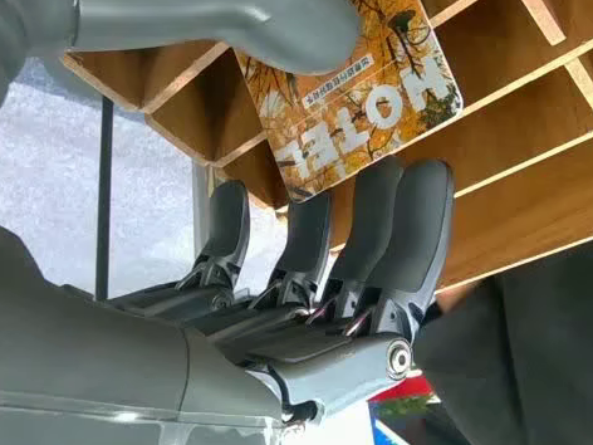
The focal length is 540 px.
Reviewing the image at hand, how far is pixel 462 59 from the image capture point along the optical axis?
0.14 metres

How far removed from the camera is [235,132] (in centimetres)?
15.2

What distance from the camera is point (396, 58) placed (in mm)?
116

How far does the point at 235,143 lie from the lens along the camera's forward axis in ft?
0.50

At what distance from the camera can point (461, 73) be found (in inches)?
5.28

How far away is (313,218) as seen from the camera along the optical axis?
0.17 metres

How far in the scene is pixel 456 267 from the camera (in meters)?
0.17
